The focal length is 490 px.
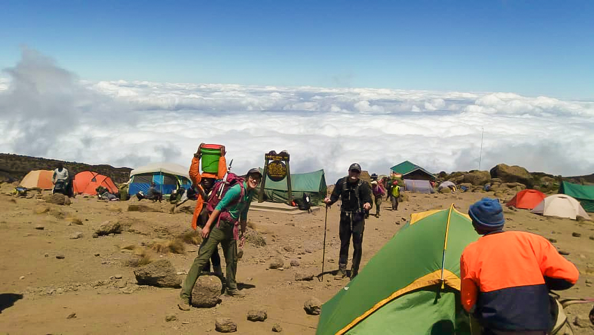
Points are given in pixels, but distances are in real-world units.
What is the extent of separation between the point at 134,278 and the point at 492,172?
45801 millimetres

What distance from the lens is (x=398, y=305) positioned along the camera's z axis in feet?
15.8

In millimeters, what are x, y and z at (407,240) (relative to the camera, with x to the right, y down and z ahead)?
(1304, 854, 5762)

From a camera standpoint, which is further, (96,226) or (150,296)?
(96,226)

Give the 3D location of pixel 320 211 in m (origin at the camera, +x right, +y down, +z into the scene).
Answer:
(1.18, 2.25, 24.80)

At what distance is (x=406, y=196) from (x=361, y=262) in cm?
2119

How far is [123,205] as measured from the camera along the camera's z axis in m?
20.3

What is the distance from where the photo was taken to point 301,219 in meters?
20.7

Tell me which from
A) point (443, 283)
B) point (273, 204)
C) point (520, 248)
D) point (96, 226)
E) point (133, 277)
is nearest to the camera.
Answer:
point (520, 248)

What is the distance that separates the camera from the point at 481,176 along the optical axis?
4588 cm

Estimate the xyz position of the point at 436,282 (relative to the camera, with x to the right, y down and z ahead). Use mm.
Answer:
(1330, 1091, 4664)

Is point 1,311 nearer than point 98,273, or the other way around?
point 1,311

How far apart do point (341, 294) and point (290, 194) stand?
63.2 ft

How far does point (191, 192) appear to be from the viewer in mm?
8617

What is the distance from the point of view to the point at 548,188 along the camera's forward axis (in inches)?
1577

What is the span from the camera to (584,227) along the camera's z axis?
20.1 metres

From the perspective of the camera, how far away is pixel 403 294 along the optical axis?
190 inches

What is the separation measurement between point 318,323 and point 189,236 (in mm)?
6673

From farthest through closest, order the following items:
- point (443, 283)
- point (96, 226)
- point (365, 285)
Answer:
point (96, 226) → point (365, 285) → point (443, 283)

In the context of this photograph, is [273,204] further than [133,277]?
Yes

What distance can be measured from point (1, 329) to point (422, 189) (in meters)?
36.0

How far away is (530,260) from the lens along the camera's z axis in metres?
3.33

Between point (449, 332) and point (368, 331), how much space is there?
2.59 feet
